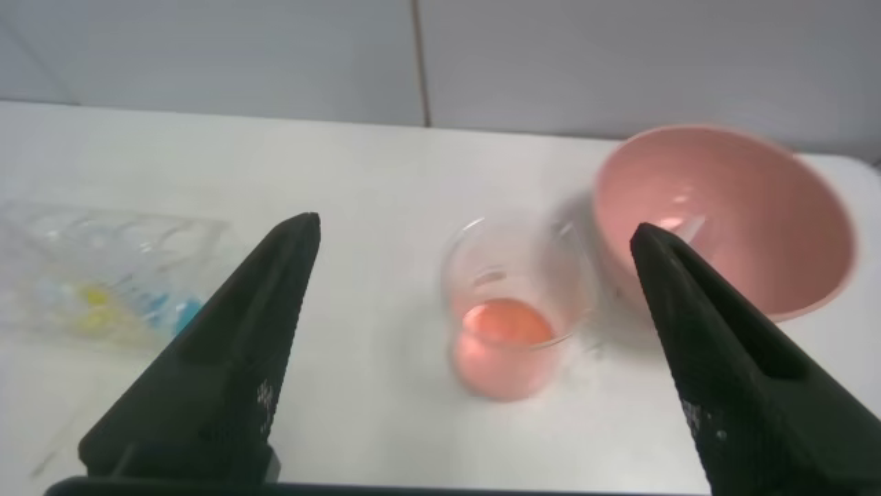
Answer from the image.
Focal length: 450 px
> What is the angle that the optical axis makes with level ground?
58°
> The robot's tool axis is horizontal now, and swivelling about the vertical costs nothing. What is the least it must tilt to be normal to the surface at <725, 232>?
67°
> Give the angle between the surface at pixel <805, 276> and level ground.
73°
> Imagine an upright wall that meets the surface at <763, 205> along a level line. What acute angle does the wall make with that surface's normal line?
67°
